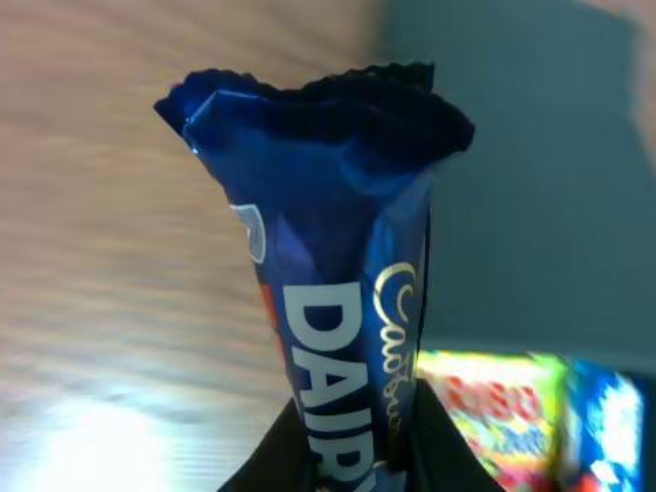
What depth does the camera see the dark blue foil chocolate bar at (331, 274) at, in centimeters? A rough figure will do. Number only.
5
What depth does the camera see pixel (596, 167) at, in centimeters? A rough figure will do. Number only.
27
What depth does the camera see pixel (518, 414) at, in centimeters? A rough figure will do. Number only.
25
